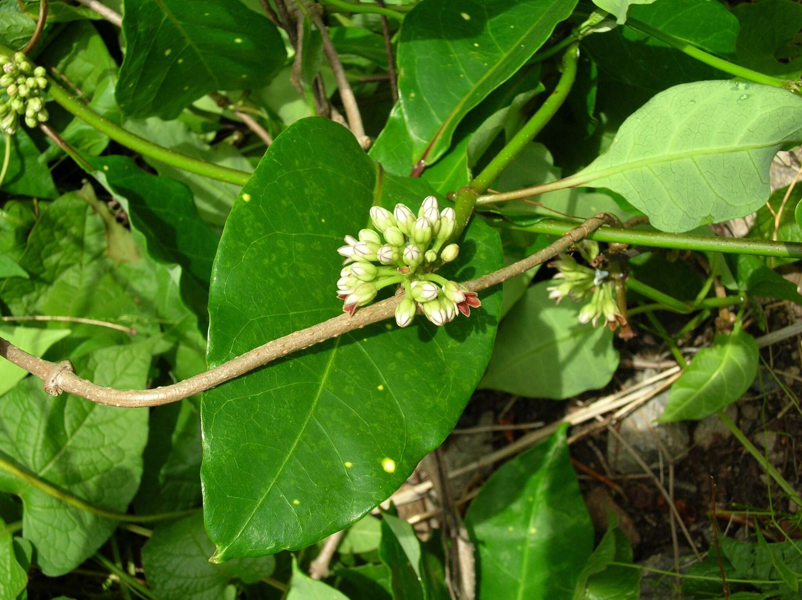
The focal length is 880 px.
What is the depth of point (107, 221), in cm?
31.7
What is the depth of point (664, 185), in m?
0.23
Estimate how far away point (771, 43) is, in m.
0.27
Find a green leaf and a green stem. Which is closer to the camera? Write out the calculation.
Green leaf: at (329, 387), depth ≈ 21.0 cm
Green stem: at (705, 56), depth ≈ 23.9 cm
Depths: 21.0 < 23.9
Closer: green leaf
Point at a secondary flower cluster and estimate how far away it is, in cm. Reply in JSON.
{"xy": [406, 263], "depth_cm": 21.3}
